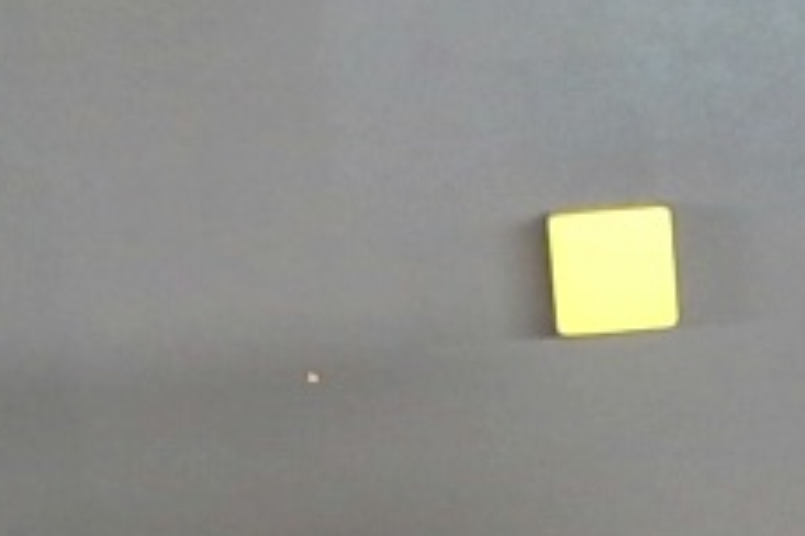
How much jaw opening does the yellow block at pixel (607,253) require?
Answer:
1.9 inches
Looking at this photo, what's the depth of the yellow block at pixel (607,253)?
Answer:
21.8 inches
